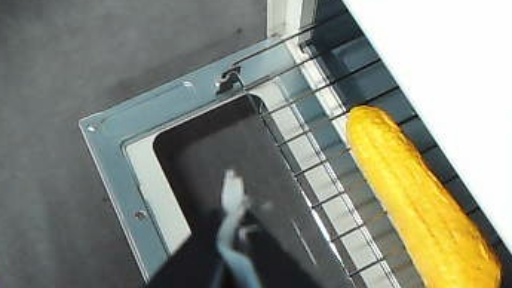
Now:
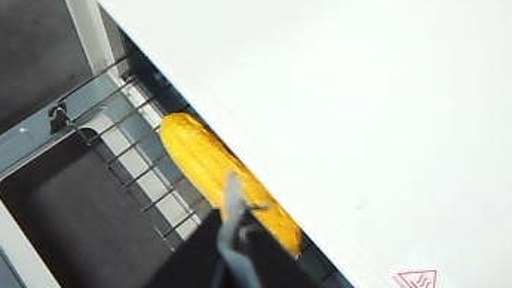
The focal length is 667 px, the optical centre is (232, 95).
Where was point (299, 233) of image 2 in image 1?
[500, 282]
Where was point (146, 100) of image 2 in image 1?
[326, 83]
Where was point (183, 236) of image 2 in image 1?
[336, 233]
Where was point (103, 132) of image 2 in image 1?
[274, 110]
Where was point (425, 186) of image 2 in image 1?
out of view
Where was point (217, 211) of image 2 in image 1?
on the gripper
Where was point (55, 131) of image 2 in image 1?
[220, 93]
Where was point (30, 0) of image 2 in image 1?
out of view
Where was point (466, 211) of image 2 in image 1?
out of view
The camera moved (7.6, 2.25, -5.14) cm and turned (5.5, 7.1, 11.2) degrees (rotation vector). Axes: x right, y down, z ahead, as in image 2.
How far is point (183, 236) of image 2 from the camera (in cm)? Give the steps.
In image 1: (336, 233)
Lens distortion: small
With the camera's turn undone = (336, 233) rotated by (-5.5, -7.1, -11.2) degrees = (286, 283)
Disparity in x = 286 - 183 = 103 px
Pixels from centre = 286 - 232 = 54 px
Depth = (focal length * move right - pixels from centre * move ahead) / disparity = (667 * 7.6 - 54 * (-5.14)) / 103 = (5069.2 - (-277.56)) / 103 = 5346.76 / 103 = 51.9 cm
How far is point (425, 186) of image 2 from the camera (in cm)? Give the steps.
In image 1: out of view, so can't triangulate
Depth by eye ~ 33.4 cm
